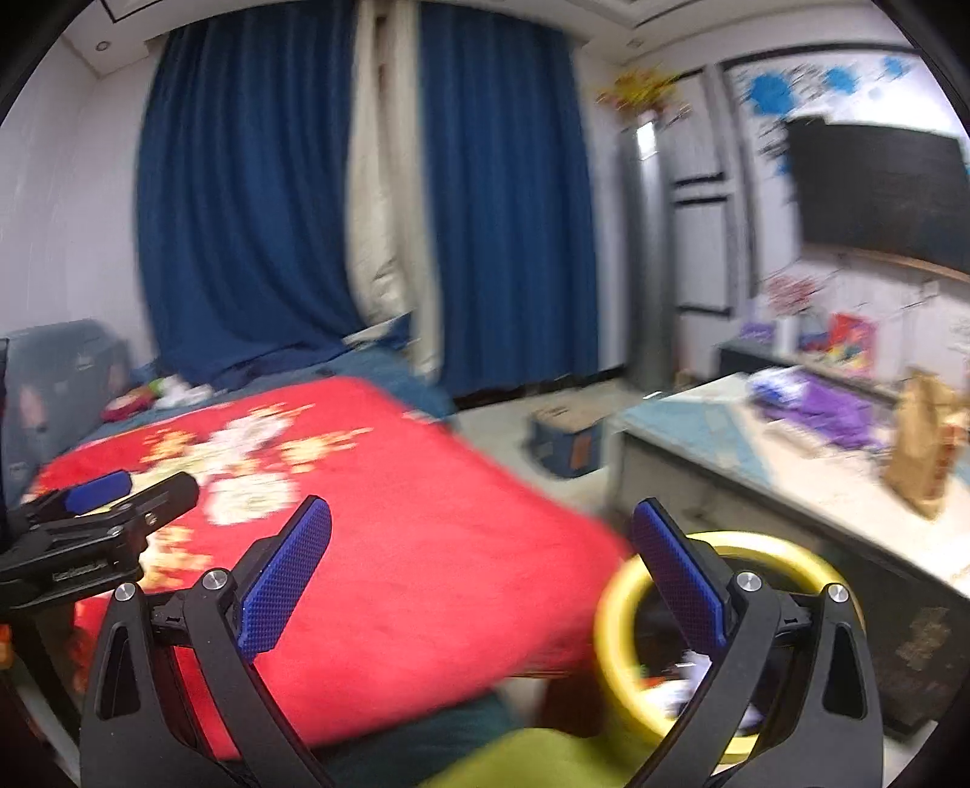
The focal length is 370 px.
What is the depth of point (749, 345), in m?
1.623
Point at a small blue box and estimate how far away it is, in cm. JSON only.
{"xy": [567, 430], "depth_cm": 135.3}
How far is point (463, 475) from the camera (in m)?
0.389
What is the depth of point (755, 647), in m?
0.045
